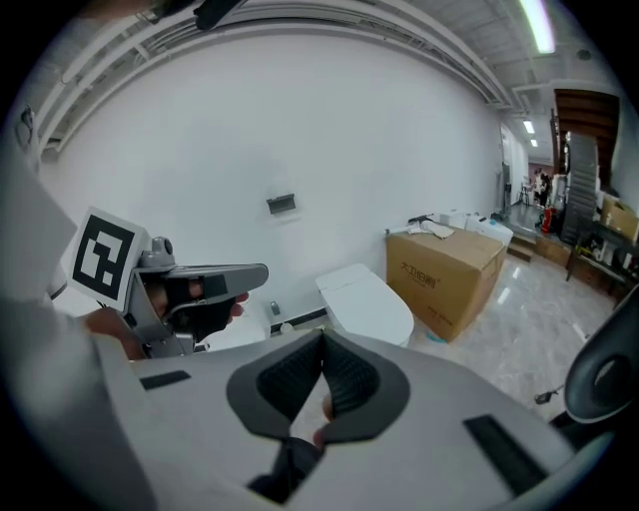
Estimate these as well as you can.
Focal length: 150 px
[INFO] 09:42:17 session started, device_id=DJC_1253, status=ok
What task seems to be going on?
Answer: Handheld gripper use near a toilet; exact task unclear
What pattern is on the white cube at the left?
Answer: It has a black-and-white square fiducial marker.
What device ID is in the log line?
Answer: DJC_1253
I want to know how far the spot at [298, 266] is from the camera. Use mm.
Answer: 1166 mm.
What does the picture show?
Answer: A fisheye view past a gripper's dark jaws shows a white toilet-like fixture and a large cardboard box by a white wall, with a cluttered area off to the right.
